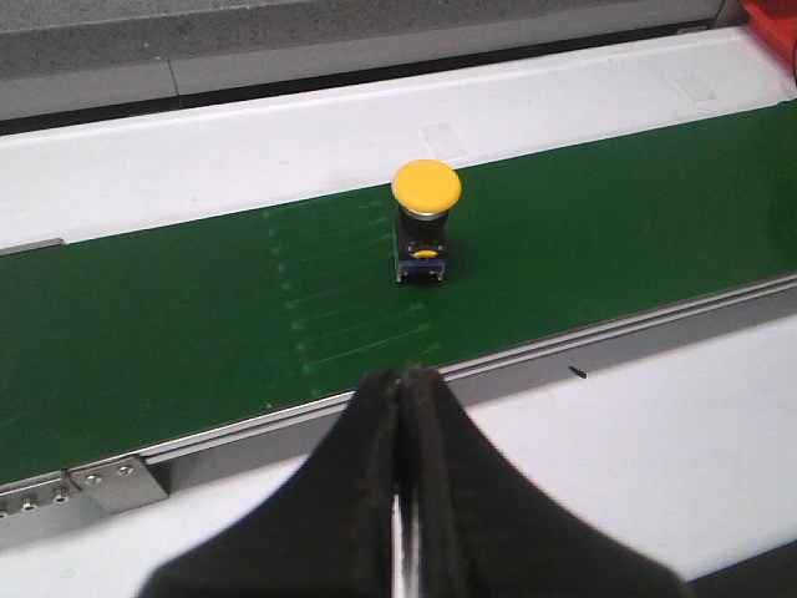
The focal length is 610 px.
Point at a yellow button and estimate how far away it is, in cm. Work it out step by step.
Position in the image: (427, 187)
Edge pixels: (392, 186), (461, 186)
Span in the image = 461 - 392 = 69 px
Real span ≈ 3.7 cm
Distance from the camera = focal length * real span / span in the image = 610 * 3.7 / 69 = 32.7 cm
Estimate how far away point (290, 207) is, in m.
0.416
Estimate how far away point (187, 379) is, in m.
0.339
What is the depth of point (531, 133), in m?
0.580
